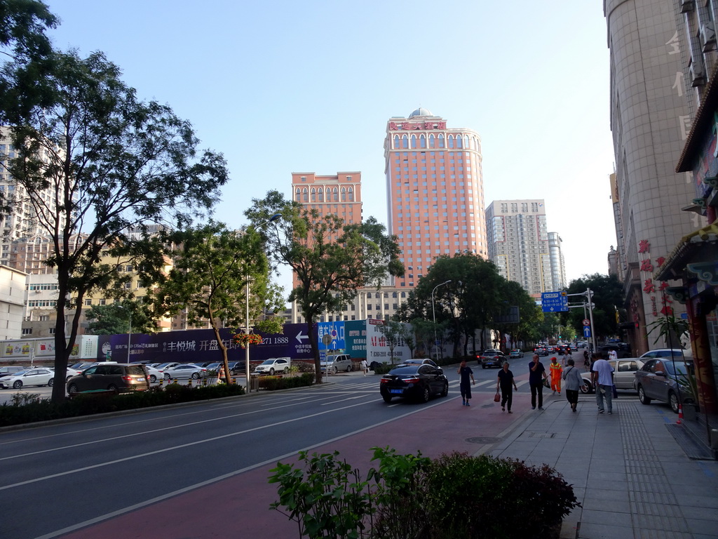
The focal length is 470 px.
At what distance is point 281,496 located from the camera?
3.17 meters

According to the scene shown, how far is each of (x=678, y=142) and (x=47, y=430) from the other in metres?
39.3

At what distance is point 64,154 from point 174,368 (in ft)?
93.6

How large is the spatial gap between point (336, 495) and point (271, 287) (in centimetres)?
2735

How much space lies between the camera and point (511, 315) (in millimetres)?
55812

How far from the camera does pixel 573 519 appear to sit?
4.98m

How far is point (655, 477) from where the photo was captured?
665 cm

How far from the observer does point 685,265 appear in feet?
30.1

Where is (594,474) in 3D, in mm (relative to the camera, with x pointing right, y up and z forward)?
(3505, -3055, 6949)

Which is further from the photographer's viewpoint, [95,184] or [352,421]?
[95,184]

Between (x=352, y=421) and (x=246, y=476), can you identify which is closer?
(x=246, y=476)

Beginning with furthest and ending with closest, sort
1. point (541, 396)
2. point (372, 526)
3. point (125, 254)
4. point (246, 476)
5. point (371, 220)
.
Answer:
point (371, 220), point (125, 254), point (541, 396), point (246, 476), point (372, 526)

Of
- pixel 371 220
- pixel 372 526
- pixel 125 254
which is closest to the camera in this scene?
pixel 372 526

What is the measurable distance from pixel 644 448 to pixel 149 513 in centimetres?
841

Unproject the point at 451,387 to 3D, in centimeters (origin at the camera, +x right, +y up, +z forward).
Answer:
(496, -627, 2489)

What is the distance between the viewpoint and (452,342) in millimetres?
67812

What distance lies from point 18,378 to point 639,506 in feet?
138

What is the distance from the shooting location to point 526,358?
7075 cm

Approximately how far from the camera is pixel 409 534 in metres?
3.55

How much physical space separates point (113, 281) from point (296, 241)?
12.8m

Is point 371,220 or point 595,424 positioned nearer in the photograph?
point 595,424

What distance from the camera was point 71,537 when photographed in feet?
16.5

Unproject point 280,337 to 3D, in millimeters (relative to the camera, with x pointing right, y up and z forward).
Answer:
(-8297, -7117, 49062)
